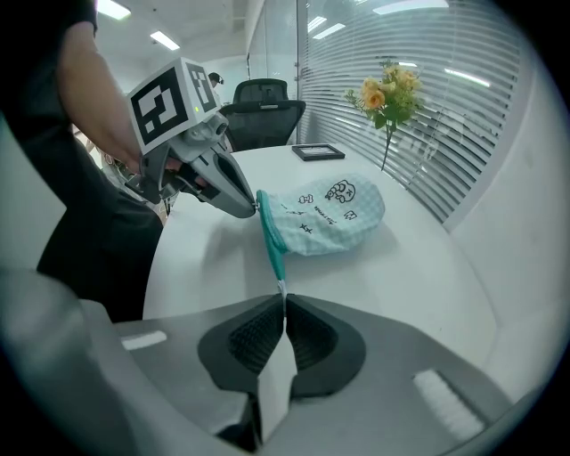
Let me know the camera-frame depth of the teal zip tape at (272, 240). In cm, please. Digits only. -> 15.2
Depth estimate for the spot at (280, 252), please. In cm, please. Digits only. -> 15.1
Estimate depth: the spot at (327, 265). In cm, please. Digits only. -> 17.8
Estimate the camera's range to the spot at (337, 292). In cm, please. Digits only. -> 15.4
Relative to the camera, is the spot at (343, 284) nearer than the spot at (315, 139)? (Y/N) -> Y
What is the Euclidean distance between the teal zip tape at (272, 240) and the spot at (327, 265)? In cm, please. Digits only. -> 8.6
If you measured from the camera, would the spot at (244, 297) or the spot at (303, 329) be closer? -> spot at (303, 329)
